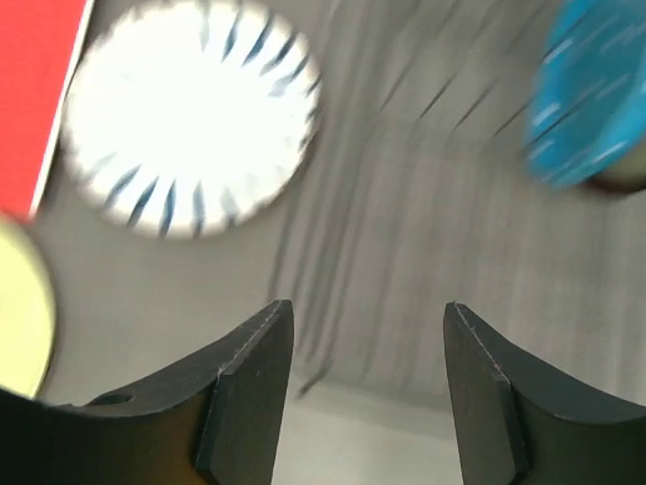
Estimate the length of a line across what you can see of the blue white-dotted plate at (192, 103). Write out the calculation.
Physical size ≈ 20.6 cm
Edges: (79, 67), (302, 160)
Apparent size = √((302 − 79)² + (160 − 67)²) = 242 px
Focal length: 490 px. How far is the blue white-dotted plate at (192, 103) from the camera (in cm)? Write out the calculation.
Depth = focal length × physical size ÷ apparent size = 490 × 20.6 ÷ 242 = 41.7 cm
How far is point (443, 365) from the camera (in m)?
0.373
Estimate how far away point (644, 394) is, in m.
0.376
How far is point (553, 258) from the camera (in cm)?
39.7
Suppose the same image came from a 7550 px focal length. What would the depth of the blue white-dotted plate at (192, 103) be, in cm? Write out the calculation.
Depth = focal length × physical size ÷ apparent size = 7550 × 20.6 ÷ 242 = 642.7 cm
